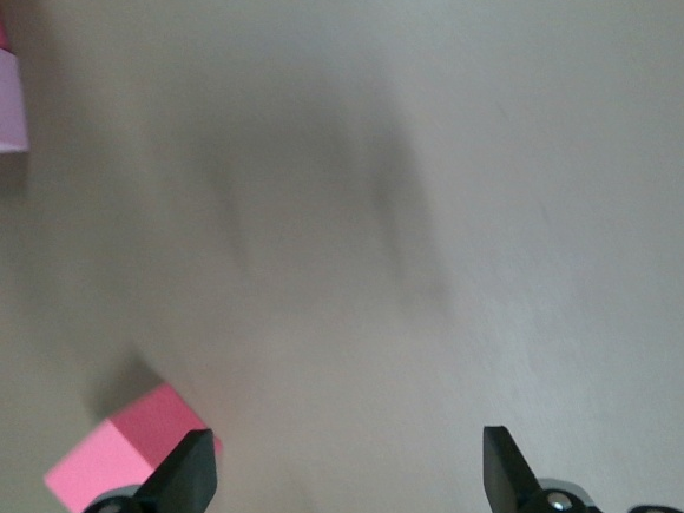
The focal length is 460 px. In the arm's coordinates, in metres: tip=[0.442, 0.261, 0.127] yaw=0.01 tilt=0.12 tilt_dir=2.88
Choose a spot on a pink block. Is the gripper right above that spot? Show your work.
Pink block: at (116, 458)
Going straight down, the gripper lands at: (385, 343)
Gap right in the picture ≈ -0.150 m
Gap up in the picture ≈ -0.054 m
Picture right, in the arm's axes = (cos(yaw), sin(yaw)) = (cos(0.01), sin(0.01)) = (1.000, 0.010)
Picture up, in the arm's axes = (-sin(yaw), cos(yaw)) = (-0.010, 1.000)
Move = gap right * picture right + gap up * picture up = -0.150 * (1.000, 0.010) + (-0.054) * (-0.010, 1.000) = (-0.149, -0.056) m
New position = tip + move = (0.442, 0.261) + (-0.149, -0.056) = (0.293, 0.205) m
Length of the move = sqrt((-0.149)^2 + (-0.056)^2) = 0.159 m
Lined up (within 0.02 m)? 0.159 >= 0.02, so no
